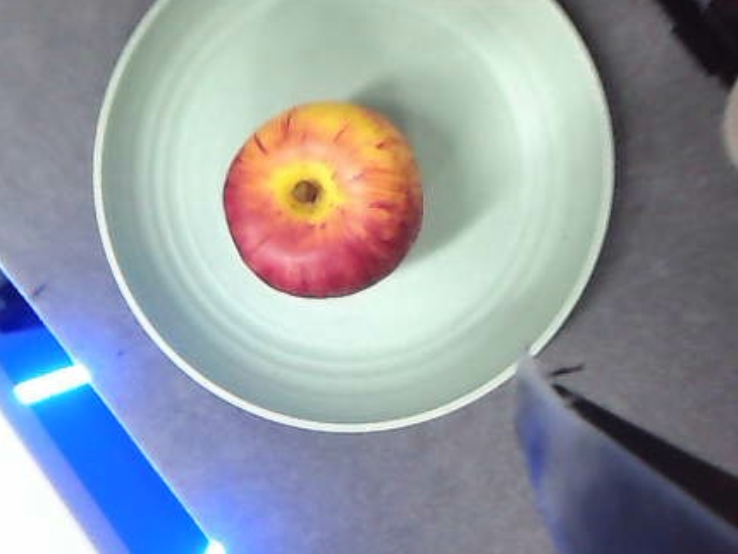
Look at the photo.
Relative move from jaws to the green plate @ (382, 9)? right by 50 mm / up by 47 mm / forward by 201 mm
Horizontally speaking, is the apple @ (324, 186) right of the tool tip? yep
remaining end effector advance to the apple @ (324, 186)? 130 mm
